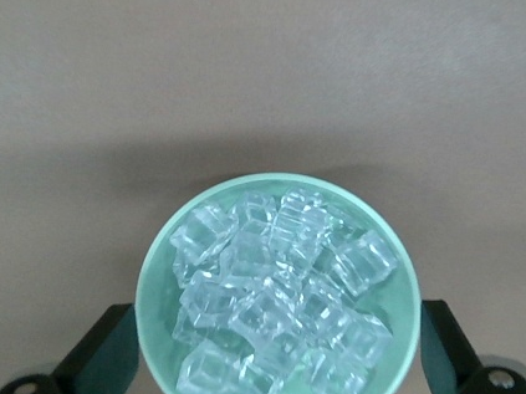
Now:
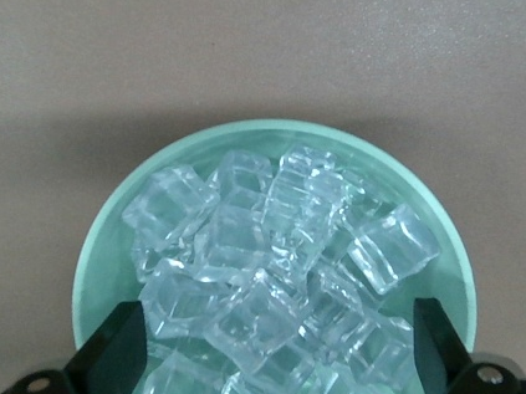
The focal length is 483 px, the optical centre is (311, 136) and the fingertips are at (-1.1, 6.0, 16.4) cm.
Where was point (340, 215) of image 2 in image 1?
[325, 238]
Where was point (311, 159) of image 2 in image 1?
[304, 197]
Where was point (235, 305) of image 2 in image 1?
[250, 304]
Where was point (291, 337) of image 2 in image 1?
[290, 327]
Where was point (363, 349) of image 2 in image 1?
[343, 338]
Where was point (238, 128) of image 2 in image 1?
[251, 179]
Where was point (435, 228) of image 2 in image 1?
[394, 248]
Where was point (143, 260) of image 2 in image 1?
[183, 272]
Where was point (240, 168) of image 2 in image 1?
[252, 204]
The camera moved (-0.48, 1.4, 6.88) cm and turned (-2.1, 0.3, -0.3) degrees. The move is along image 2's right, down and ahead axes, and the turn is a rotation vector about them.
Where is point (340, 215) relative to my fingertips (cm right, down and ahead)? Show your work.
Match in image 1: (325, 238)
Lens distortion: small
With the camera's turn undone = (325, 238) rotated by (2.1, -0.3, 0.3) degrees = (322, 220)
Disparity in x = 322 - 340 = -18 px
Pixels from centre = 322 - 311 = 11 px
Depth = (focal length * move right - pixels from centre * move ahead) / disparity = (483 * (-0.48) - 11 * 6.88) / (-18) = (-231.84 - 75.68) / (-18) = -307.52 / (-18) = 17.1 cm
Right of the camera = (x - centre x) * depth / focal length = (340 - 311) * 17.1 / 483 = 1.0 cm
Down from the camera = (y - centre y) * depth / focal length = (215 - 136) * 17.1 / 483 = 2.8 cm
From the fingertips = (right, down, depth) - fingertips = (1.0, 2.8, 17.1) - (-1.1, 6.0, 16.4) = (2.1, -3.2, 0.7) cm
Would closing now pinch that exact spot? no
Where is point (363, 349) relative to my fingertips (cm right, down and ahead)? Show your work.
Match in image 1: (343, 338)
Lens distortion: small
With the camera's turn undone = (343, 338) rotated by (2.1, -0.3, 0.3) degrees = (339, 318)
Disparity in y = 318 - 349 = -31 px
Pixels from centre = 318 - 136 = 182 px
Depth = (focal length * move down - pixels from centre * move ahead) / disparity = (483 * 1.4 - 182 * 6.88) / (-31) = (676.2 - 1252.16) / (-31) = -575.96 / (-31) = 18.6 cm
Right of the camera = (x - centre x) * depth / focal length = (363 - 311) * 18.6 / 483 = 2.0 cm
Down from the camera = (y - centre y) * depth / focal length = (349 - 136) * 18.6 / 483 = 8.2 cm
From the fingertips = (right, down, depth) - fingertips = (2.0, 8.2, 18.6) - (-1.1, 6.0, 16.4) = (3.1, 2.2, 2.2) cm
Would closing now pinch that exact spot? no
